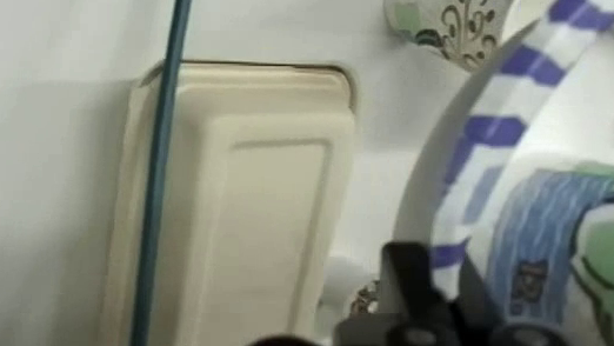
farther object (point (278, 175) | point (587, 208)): point (278, 175)
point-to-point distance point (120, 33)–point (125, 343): 17.0 cm
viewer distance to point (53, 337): 51.0 cm
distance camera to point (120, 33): 46.5 cm
